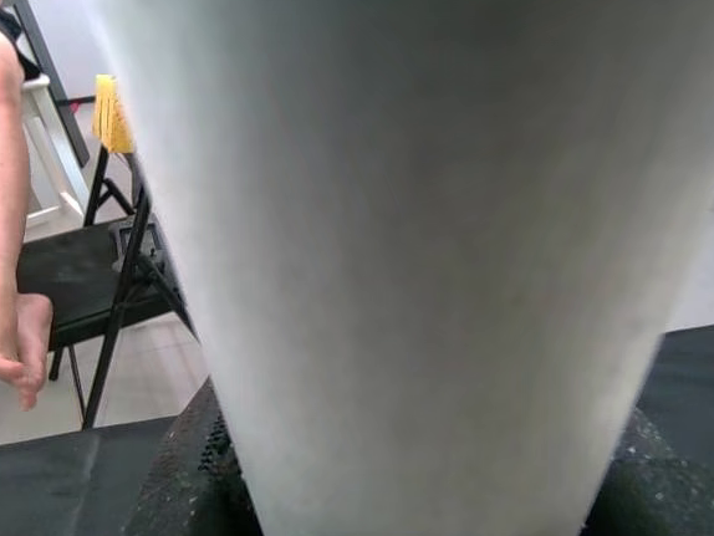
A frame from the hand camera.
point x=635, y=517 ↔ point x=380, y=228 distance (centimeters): 4.9
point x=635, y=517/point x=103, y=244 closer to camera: point x=635, y=517
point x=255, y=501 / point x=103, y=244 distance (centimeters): 97.7
